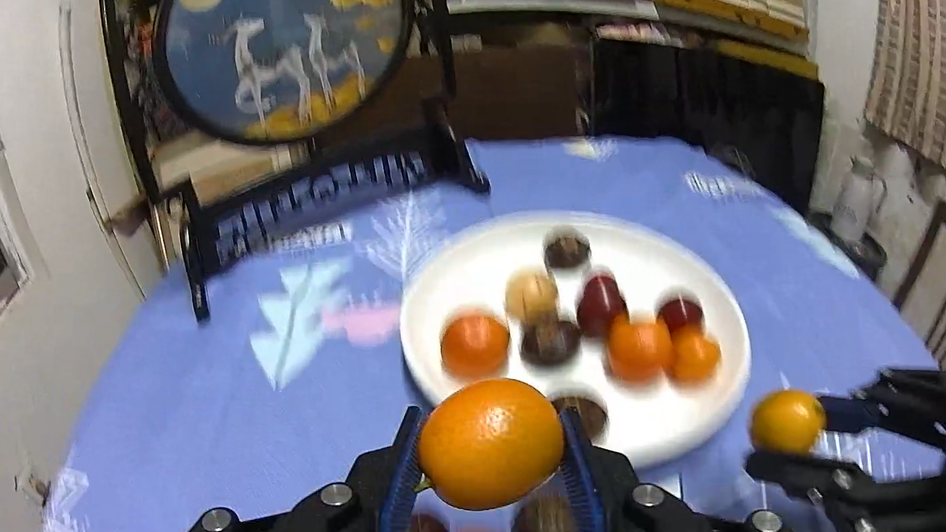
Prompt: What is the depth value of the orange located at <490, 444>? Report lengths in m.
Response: 0.095m.

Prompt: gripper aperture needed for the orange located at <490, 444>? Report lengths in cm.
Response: 3.9cm.

